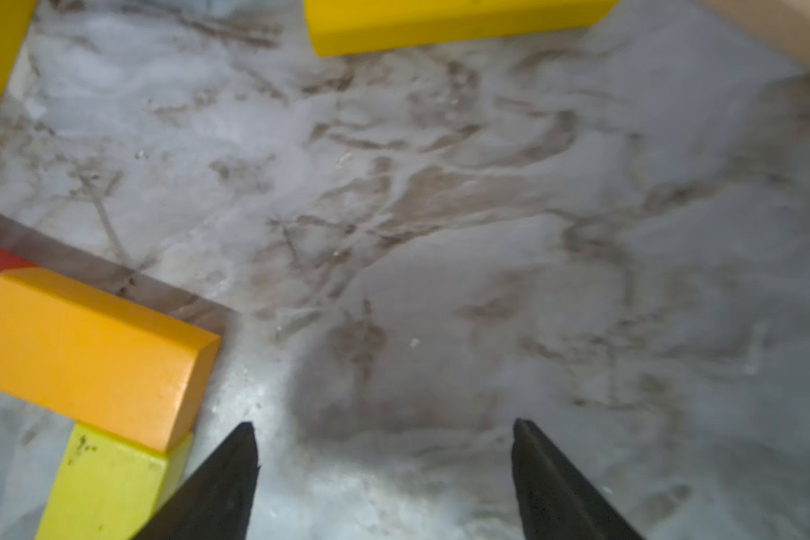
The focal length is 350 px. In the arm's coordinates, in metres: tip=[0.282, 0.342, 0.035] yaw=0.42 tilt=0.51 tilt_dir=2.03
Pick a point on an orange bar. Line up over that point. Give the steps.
Orange bar: at (92, 351)
Where the gripper would land: (390, 412)
Offset right in the image ~ -0.082 m
Offset up in the image ~ 0.021 m
Image right, in the arm's axes = (cos(yaw), sin(yaw)) = (cos(0.42), sin(0.42)) = (0.913, 0.408)
Image up, in the arm's axes = (-sin(yaw), cos(yaw)) = (-0.408, 0.913)
Move = offset right * image right + offset up * image up = -0.082 * (0.913, 0.408) + 0.021 * (-0.408, 0.913) = (-0.083, -0.014) m
Target = tip + move = (0.282, 0.342) + (-0.083, -0.014) = (0.199, 0.328) m
Distance to move = sqrt((-0.083)**2 + (-0.014)**2) = 0.084 m
Lined up before moving (within 0.02 m)? 0.084 >= 0.02, so no
